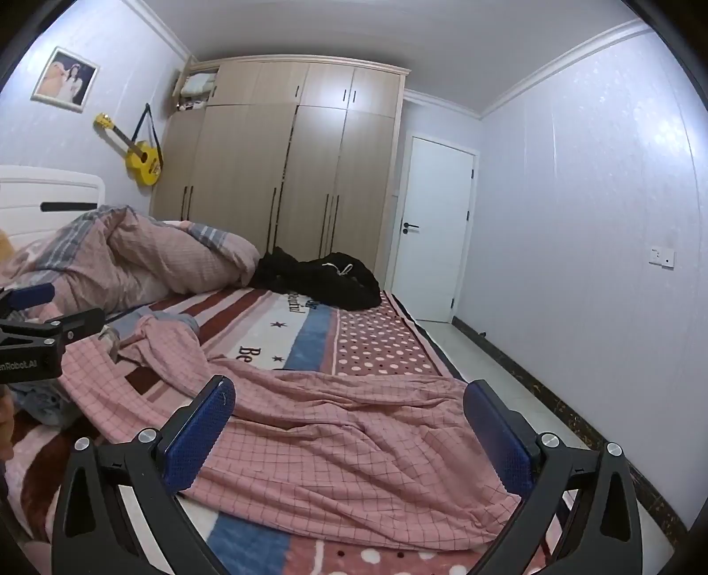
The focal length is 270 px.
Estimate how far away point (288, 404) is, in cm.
40.6
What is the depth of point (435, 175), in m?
2.588
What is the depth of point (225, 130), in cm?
183.9
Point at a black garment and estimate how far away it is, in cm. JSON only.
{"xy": [352, 288], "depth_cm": 109.6}
